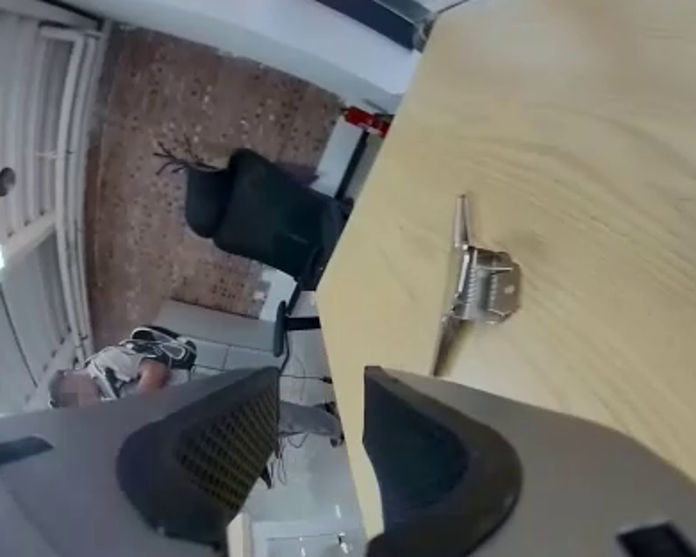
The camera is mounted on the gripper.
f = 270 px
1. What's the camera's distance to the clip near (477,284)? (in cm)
Around 20.9 centimetres.
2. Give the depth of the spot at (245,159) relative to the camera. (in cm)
Around 84.6 centimetres.
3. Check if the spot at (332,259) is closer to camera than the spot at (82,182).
Yes.
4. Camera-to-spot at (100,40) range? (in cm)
Around 113.3 centimetres.
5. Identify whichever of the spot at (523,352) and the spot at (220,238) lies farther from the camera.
The spot at (220,238).
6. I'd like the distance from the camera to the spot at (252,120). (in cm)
Around 200.3 centimetres.
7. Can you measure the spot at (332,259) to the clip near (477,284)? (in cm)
Around 37.7 centimetres.
